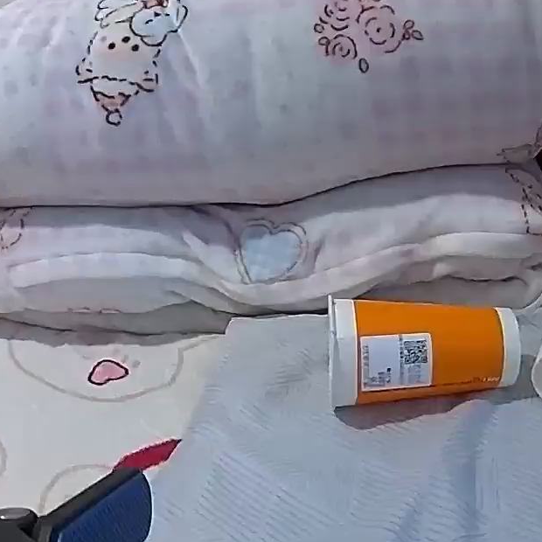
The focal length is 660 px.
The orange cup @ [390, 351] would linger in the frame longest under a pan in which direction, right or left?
right
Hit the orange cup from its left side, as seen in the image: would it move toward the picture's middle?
no
